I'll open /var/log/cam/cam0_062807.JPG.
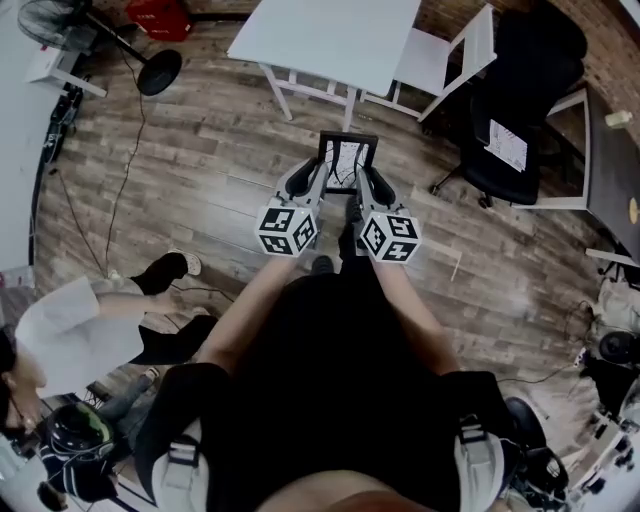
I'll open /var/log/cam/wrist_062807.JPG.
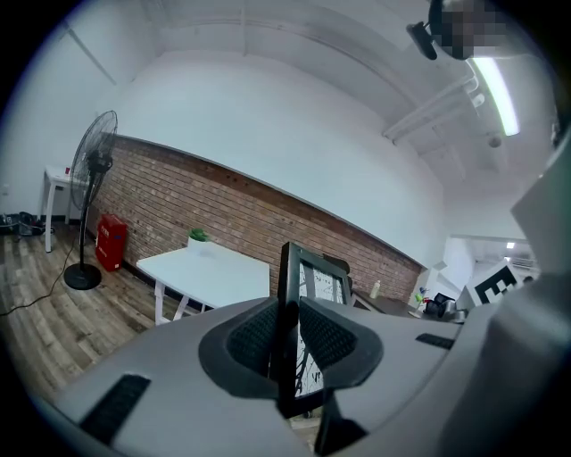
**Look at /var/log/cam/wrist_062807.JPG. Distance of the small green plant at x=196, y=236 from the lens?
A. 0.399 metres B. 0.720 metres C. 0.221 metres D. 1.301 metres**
B. 0.720 metres

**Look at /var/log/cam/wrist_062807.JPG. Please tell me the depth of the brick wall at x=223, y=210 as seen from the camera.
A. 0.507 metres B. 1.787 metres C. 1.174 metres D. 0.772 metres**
C. 1.174 metres

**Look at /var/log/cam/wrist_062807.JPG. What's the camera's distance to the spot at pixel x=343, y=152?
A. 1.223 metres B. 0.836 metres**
A. 1.223 metres

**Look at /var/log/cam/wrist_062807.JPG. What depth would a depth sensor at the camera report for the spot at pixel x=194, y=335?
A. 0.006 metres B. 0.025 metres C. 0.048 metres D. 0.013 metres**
C. 0.048 metres

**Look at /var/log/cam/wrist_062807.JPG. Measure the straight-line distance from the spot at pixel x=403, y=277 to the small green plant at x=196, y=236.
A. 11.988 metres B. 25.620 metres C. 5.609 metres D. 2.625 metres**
D. 2.625 metres

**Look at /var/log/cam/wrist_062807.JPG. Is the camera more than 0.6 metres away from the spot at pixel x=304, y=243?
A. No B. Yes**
B. Yes

